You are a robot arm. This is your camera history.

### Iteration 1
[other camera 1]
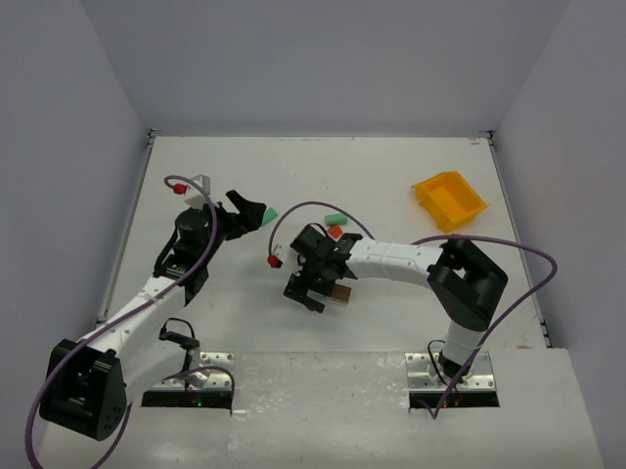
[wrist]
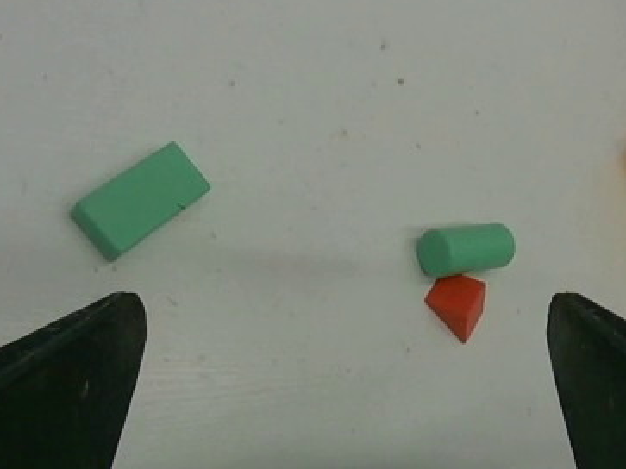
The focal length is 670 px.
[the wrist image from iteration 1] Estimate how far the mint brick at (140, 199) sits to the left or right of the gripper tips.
0.099 m left


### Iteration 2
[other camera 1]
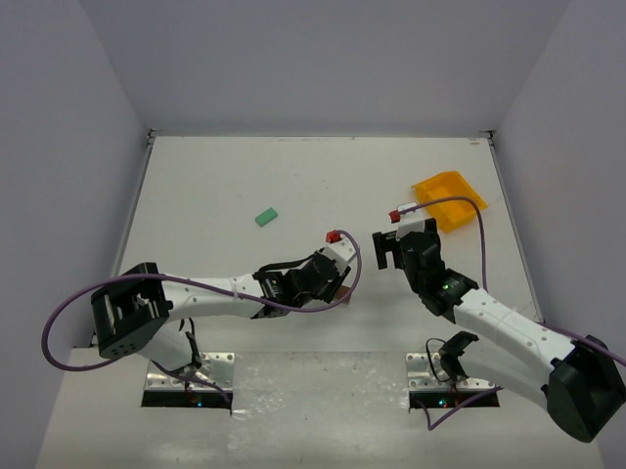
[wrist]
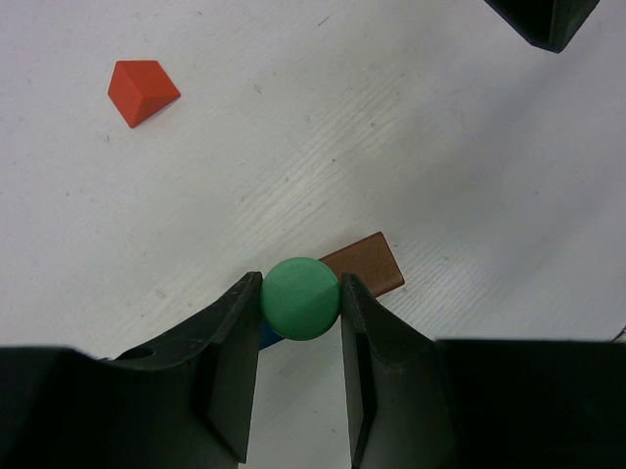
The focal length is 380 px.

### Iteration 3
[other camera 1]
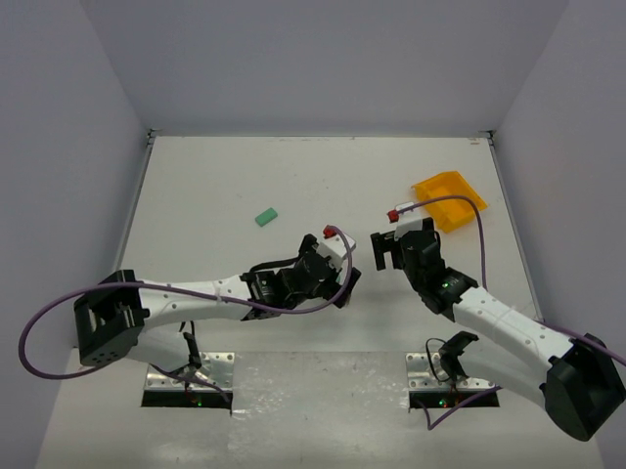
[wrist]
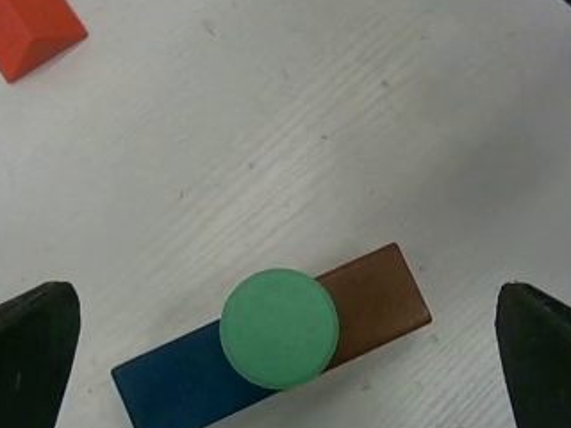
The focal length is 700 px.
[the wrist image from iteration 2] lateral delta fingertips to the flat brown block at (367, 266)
0.033 m right

